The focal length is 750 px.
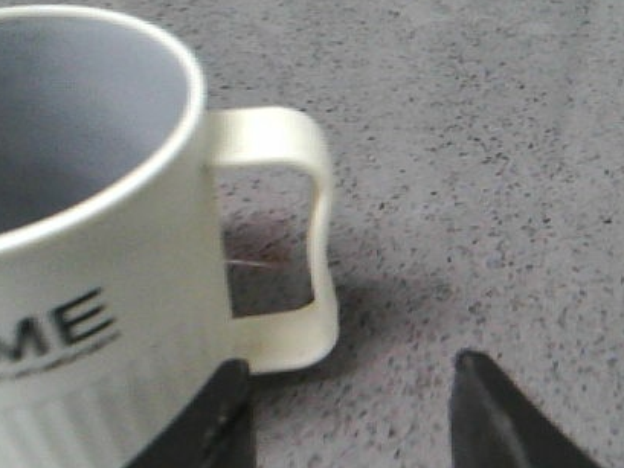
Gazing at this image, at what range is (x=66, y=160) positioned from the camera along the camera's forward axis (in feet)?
0.637

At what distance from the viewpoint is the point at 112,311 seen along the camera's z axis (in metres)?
0.141

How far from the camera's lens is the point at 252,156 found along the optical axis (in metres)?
0.151

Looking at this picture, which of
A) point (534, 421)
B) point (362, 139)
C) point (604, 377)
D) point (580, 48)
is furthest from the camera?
point (580, 48)

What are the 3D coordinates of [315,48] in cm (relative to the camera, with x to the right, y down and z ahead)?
(0.1, -8.4, 33.8)

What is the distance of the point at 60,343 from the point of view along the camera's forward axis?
0.139 meters

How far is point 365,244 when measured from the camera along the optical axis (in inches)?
9.82

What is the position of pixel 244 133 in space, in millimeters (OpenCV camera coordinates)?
(-14, -21, 155)

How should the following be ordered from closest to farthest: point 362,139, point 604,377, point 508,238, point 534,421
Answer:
point 534,421, point 604,377, point 508,238, point 362,139

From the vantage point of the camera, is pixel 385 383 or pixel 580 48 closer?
pixel 385 383

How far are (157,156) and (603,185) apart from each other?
7.34 inches

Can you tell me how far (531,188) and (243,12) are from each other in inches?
6.85

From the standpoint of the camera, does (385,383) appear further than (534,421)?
Yes

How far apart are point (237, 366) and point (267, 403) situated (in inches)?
4.03

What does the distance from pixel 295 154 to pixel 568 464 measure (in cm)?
8.9

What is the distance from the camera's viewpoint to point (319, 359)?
0.200 m

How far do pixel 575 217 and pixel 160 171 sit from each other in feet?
0.553

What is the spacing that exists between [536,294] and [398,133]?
0.091 meters

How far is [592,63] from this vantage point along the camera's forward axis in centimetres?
32.0

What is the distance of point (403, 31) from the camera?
1.136 feet

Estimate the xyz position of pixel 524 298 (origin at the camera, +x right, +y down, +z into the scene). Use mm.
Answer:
(66, 20, 230)

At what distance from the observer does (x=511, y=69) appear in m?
0.320

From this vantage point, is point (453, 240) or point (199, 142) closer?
point (199, 142)
